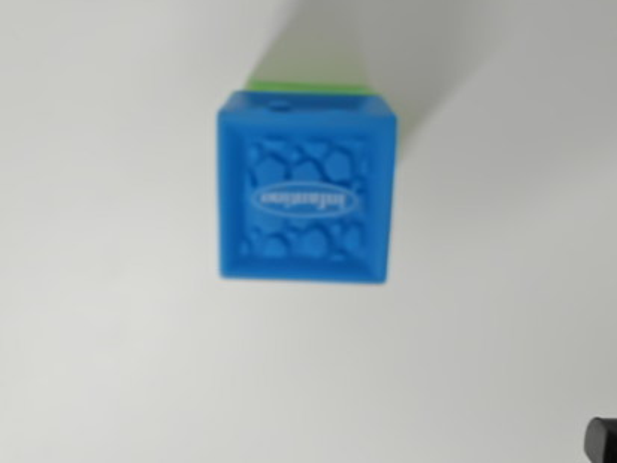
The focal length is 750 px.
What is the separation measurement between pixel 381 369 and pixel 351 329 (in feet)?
0.084

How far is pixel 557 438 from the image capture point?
37.4cm

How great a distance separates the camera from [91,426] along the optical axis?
371mm

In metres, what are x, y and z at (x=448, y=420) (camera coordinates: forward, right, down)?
(0.371, 0.069, 0.092)

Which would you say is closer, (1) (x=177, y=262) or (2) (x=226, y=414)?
(1) (x=177, y=262)

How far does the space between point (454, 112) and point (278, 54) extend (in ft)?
0.259

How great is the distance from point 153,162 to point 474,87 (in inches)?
5.58

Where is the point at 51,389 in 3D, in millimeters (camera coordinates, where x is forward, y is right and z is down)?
(365, -124, 76)

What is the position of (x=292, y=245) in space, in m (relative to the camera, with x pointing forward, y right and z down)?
(0.237, -0.005, 0.004)

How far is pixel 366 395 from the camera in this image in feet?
1.203

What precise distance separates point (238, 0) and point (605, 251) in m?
0.196

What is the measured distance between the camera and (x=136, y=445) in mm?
375

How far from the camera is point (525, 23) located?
1.027ft

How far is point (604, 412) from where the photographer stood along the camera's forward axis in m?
0.369

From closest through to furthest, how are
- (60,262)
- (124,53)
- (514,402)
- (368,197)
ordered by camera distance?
(368,197) → (124,53) → (60,262) → (514,402)

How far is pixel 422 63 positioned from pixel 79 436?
241 millimetres

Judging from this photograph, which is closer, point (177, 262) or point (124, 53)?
point (124, 53)

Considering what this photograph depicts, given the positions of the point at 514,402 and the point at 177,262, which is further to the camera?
the point at 514,402

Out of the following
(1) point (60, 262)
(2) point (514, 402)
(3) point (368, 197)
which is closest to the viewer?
(3) point (368, 197)

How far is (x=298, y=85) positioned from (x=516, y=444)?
205mm

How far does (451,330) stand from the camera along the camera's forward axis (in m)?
0.356

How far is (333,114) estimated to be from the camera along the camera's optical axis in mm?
229

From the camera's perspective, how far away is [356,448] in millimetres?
376
